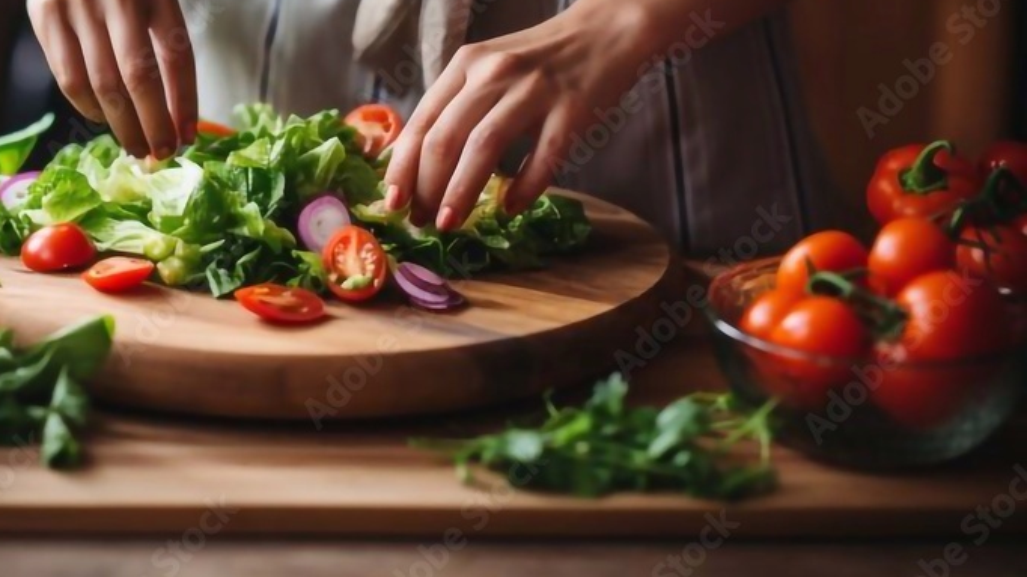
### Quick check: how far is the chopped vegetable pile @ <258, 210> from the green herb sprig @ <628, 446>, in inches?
Just about 8.9 in.

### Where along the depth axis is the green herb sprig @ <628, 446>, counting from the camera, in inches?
It's roughly 37.4 in from the lens.

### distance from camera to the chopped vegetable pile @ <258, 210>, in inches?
It's roughly 43.6 in from the lens.

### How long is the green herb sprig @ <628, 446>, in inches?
I'd guess 5.3 in.

